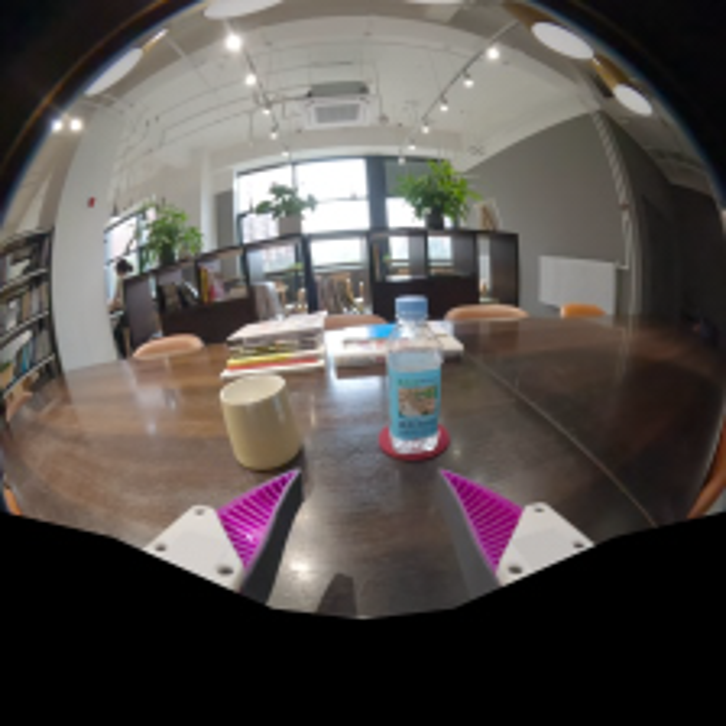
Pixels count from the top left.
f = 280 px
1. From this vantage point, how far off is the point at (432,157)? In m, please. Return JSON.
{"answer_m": 5.356}
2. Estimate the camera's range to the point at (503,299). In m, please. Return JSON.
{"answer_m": 2.051}
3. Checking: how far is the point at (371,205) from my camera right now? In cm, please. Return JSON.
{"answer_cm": 577.4}
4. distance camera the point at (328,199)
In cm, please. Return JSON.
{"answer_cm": 562.9}
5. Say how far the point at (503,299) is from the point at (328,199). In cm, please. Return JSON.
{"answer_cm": 515.6}
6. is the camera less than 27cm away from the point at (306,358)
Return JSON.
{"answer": false}
